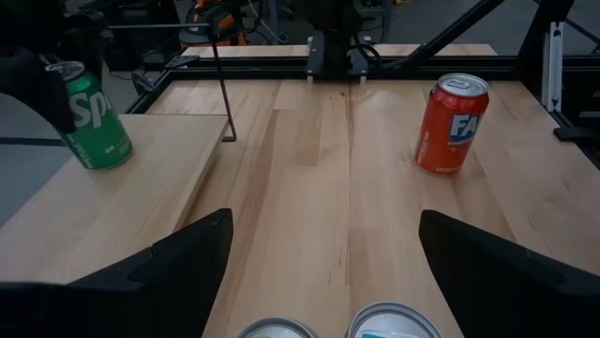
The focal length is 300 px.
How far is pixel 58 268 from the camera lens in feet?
0.95

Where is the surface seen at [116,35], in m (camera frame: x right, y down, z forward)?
(-1.513, -1.115, 2.451)

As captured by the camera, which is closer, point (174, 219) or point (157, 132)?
point (174, 219)

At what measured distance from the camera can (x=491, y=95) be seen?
56.3cm

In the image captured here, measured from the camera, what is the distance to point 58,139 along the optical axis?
1999 mm

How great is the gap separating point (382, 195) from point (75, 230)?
35.8 centimetres

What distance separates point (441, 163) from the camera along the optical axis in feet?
1.31

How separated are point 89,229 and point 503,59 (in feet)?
2.51

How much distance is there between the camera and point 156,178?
375 mm

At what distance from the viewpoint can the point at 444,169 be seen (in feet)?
1.33

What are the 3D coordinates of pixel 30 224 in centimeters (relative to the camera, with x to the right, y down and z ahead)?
(-29.7, 5.8, 32.8)

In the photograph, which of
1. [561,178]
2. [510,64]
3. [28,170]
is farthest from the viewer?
[28,170]

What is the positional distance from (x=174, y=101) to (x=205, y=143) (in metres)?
0.24

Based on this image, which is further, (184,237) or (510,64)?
(510,64)

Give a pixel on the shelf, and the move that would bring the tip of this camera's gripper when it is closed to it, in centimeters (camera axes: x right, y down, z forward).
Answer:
(141,183), offset (-20.7, -0.5, 26.0)

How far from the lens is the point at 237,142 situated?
49.7 centimetres

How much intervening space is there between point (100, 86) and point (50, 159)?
1992 mm

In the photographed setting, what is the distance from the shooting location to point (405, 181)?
0.41 meters
